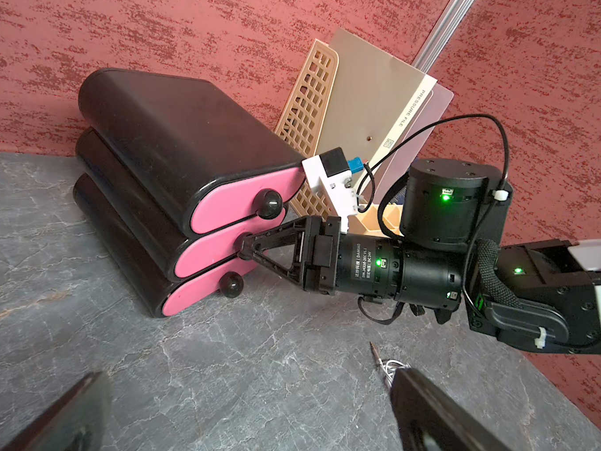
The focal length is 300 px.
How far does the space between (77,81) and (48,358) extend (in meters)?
0.365

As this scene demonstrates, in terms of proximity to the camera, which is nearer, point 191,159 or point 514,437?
point 191,159

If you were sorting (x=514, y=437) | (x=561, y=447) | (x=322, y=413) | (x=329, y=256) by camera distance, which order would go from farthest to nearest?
(x=561, y=447), (x=514, y=437), (x=322, y=413), (x=329, y=256)

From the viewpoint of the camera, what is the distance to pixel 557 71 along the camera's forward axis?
2.165 feet

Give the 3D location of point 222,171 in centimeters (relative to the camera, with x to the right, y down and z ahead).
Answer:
(-6.9, -4.3, 24.7)

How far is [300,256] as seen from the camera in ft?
0.932

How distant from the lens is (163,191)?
24.6cm

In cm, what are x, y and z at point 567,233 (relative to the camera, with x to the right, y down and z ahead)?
(50.0, 1.2, 66.6)

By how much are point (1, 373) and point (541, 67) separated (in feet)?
3.119

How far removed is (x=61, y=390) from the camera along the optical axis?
8.97 inches

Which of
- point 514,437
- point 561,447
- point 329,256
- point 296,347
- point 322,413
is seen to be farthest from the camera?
point 561,447

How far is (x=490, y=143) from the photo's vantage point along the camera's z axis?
2.424ft

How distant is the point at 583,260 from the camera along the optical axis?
27.5cm

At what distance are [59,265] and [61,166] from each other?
0.189 metres

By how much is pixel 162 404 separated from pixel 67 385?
0.277 ft

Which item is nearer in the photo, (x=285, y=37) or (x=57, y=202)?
(x=57, y=202)

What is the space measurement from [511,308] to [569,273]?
52 mm

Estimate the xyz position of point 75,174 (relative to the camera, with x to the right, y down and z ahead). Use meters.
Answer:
(-0.345, -0.073, 0.402)

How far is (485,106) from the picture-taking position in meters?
0.741

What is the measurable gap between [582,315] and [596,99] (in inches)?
22.52

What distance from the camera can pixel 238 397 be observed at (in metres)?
0.307

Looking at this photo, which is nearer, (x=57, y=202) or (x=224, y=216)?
(x=224, y=216)

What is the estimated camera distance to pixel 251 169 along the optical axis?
0.272 metres
